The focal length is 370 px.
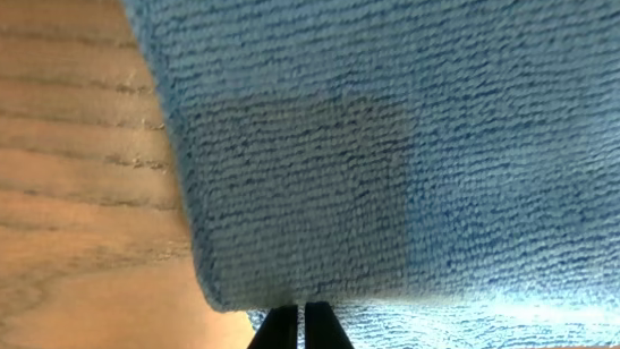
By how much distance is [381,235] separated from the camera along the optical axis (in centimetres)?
7.8

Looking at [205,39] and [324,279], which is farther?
[324,279]

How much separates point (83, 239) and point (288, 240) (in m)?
0.047

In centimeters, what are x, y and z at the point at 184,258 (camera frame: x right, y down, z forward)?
(-3.0, 2.0, 8.5)

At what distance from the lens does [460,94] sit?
67 mm

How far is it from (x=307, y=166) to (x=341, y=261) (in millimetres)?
23

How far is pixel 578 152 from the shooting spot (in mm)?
72

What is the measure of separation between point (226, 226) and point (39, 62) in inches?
1.76

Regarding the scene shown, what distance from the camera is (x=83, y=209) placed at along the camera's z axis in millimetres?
78

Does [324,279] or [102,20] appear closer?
[102,20]

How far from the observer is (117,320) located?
0.310 ft

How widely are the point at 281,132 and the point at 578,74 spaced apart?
53 millimetres

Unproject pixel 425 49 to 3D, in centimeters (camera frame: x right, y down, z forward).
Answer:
(1.9, -2.1, 6.3)

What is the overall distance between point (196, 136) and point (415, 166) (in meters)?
0.042

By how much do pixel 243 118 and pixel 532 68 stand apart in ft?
0.169

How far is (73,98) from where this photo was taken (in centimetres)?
6.6

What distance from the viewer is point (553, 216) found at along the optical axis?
78 mm

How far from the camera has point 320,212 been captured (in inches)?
3.01

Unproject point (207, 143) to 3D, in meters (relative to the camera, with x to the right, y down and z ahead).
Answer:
(-0.019, -0.006, 0.069)

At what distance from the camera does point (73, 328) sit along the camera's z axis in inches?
3.75
